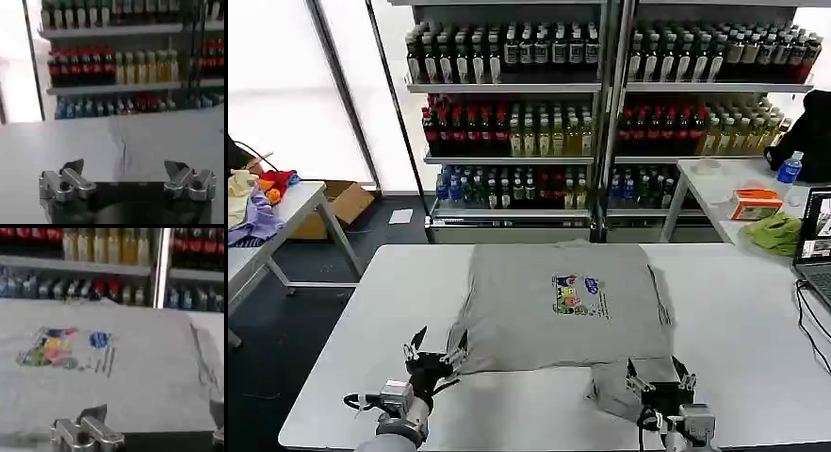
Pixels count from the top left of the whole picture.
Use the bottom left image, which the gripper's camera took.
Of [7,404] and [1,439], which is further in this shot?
[7,404]

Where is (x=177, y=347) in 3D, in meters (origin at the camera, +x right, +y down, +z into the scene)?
(0.104, 0.011, 0.408)

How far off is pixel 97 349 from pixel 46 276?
3.742ft

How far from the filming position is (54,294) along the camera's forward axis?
1382mm

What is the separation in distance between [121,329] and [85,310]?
101 mm

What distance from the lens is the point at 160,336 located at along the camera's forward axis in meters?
0.436

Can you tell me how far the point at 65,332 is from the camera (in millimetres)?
449

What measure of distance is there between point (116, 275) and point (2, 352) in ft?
3.481

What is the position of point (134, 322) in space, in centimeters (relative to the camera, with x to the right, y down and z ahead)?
(4.2, -3.2, 48.1)

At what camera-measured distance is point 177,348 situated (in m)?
0.403

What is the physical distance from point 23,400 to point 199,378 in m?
0.218

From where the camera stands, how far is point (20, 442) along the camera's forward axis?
268 millimetres

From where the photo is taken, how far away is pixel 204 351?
0.395m

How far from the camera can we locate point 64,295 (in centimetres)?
139.5

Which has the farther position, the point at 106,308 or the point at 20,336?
the point at 106,308

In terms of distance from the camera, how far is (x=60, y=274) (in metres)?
1.440

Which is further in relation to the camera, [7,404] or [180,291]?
[180,291]
